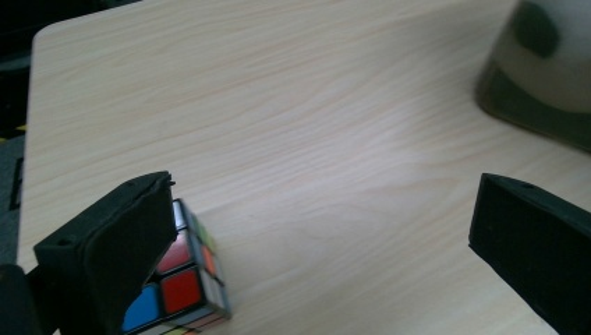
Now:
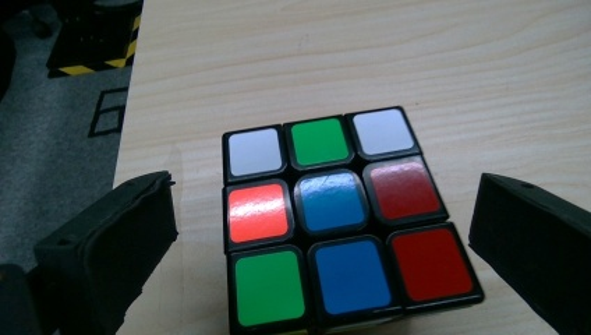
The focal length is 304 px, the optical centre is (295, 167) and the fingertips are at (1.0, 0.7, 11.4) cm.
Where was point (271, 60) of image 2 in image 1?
[137, 148]
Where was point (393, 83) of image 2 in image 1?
[227, 152]
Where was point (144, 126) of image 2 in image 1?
[38, 223]
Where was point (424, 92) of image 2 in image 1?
[247, 155]
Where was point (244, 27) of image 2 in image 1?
[116, 122]
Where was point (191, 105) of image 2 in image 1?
[77, 197]
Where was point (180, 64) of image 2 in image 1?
[67, 163]
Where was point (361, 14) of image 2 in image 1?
[205, 97]
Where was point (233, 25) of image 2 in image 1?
[108, 121]
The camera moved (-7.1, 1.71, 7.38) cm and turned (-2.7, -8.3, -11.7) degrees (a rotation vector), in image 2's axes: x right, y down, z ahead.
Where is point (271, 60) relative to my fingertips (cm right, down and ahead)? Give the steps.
Same point in image 1: (137, 148)
Lens distortion: small
Without the rotation = (137, 148) rotated by (2.7, 8.3, 11.7) degrees = (196, 110)
Disparity in x = 196 - 271 = -75 px
Pixels from centre = 196 - 295 = -99 px
Depth = (focal length · move right - pixels from centre · move ahead) / disparity = (304 · (-7.1) - (-99) · 7.38) / (-75) = (-2158.4 - (-730.62)) / (-75) = -1427.78 / (-75) = 19.0 cm
Right of the camera = (x - centre x) · depth / focal length = (271 - 295) · 19.0 / 304 = -1.5 cm
Down from the camera = (y - centre y) · depth / focal length = (60 - 167) · 19.0 / 304 = -6.7 cm
Offset = (right, down, depth) - fingertips = (-1.5, -6.7, 19.0) - (1.0, 0.7, 11.4) = (-2.5, -7.4, 7.6) cm
Between the fingers? no
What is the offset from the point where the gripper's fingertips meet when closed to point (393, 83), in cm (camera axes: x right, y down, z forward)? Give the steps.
Same point in image 1: (227, 152)
Lens distortion: small
Without the rotation = (227, 152) rotated by (2.7, 8.3, 11.7) degrees = (277, 129)
Disparity in x = 277 - 393 = -116 px
Pixels from centre = 277 - 295 = -18 px
Depth = (focal length · move right - pixels from centre · move ahead) / disparity = (304 · (-7.1) - (-18) · 7.38) / (-116) = (-2158.4 - (-132.84)) / (-116) = -2025.56 / (-116) = 17.5 cm
Right of the camera = (x - centre x) · depth / focal length = (393 - 295) · 17.5 / 304 = 5.6 cm
Down from the camera = (y - centre y) · depth / focal length = (83 - 167) · 17.5 / 304 = -4.8 cm
Offset = (right, down, depth) - fingertips = (5.6, -4.8, 17.5) - (1.0, 0.7, 11.4) = (4.6, -5.5, 6.1) cm
Between the fingers? no
